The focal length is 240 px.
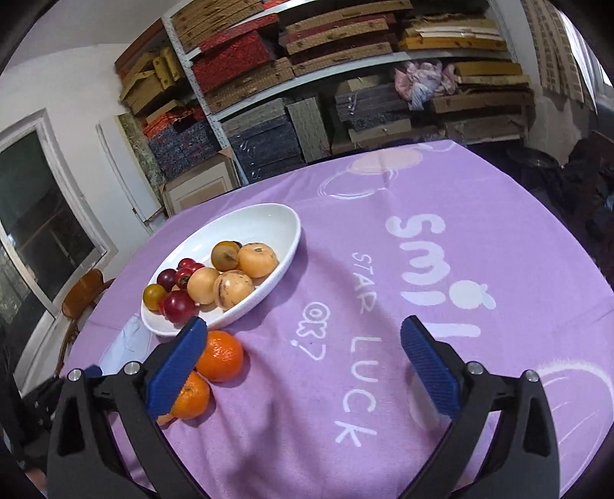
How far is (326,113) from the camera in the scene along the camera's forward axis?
3.985 feet

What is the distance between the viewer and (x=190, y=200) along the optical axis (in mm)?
1433

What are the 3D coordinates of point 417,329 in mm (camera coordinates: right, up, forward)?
(50, -34, 92)

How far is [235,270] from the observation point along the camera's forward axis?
0.255 m

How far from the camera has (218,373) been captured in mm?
168

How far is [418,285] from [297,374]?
13.1 cm

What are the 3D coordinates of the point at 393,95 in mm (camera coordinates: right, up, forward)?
(477, 836, 972)

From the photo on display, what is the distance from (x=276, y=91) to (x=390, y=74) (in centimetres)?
65.5

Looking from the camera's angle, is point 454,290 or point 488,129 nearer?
point 454,290

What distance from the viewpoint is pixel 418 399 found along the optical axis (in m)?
0.119

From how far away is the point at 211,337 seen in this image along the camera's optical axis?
7.16 inches

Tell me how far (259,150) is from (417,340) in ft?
4.660

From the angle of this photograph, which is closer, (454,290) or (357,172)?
(454,290)

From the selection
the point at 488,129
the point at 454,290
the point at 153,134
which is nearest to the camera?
the point at 454,290

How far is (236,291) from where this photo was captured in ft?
0.743

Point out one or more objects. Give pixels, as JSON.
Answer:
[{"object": "white wall", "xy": [58, 69]}, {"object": "dark window", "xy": [35, 215]}]

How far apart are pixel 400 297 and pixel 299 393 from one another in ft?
0.379

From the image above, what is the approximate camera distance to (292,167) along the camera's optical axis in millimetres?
1359
